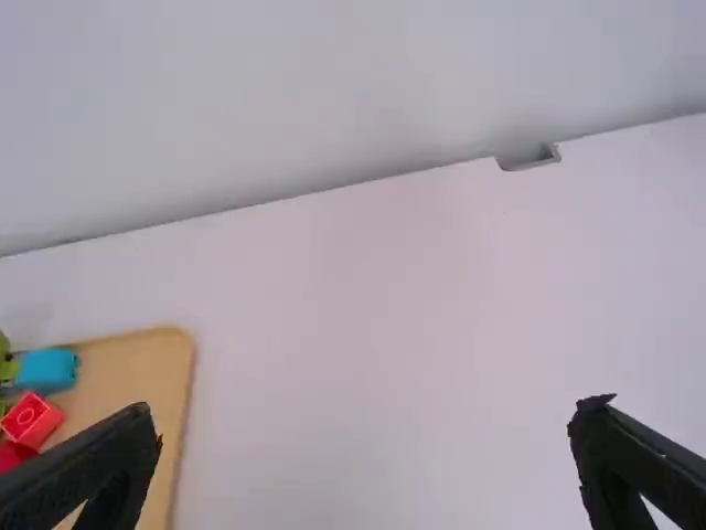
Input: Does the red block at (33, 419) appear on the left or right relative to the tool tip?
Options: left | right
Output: left
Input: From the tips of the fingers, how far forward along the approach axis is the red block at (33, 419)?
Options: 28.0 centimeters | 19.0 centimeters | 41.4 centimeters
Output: 19.0 centimeters
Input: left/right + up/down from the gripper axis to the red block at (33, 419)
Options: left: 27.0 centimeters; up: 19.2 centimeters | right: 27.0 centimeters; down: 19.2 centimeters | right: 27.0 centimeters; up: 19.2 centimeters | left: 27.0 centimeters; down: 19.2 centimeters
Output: left: 27.0 centimeters; down: 19.2 centimeters
